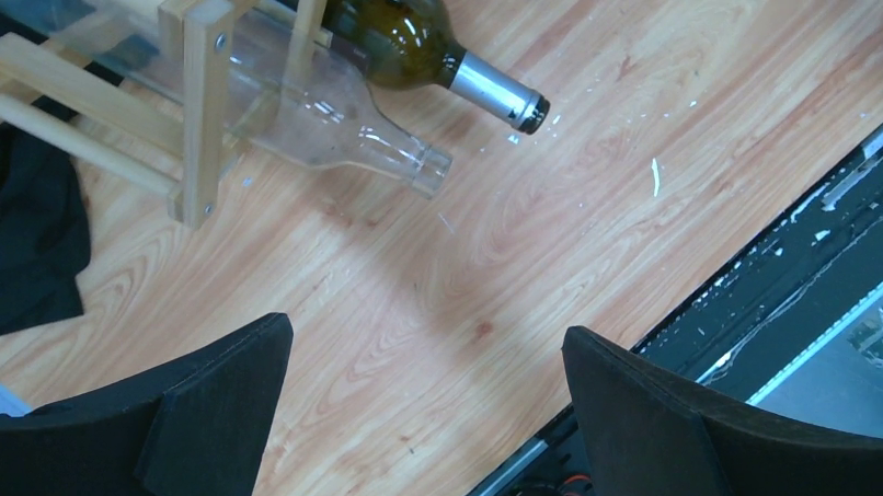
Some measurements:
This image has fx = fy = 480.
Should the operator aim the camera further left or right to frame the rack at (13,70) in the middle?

left

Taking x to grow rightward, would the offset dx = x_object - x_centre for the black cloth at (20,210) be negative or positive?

negative

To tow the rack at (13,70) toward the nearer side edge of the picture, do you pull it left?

yes

